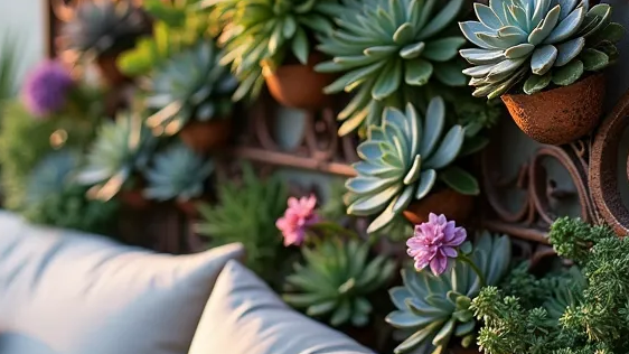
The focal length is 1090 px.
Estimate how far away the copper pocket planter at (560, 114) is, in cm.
162.1
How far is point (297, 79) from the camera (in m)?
2.086
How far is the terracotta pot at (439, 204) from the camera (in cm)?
182.5
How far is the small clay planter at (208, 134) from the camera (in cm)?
239.8
